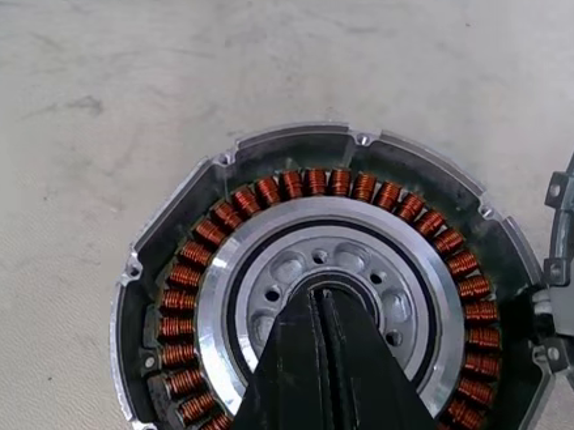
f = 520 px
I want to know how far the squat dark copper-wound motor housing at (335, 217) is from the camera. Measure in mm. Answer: 110 millimetres
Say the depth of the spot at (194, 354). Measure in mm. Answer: 110 millimetres
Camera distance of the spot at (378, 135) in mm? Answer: 120 millimetres
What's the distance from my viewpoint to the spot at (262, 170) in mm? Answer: 117 millimetres
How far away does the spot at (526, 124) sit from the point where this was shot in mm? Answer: 175 millimetres
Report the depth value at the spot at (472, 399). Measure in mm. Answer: 109 millimetres
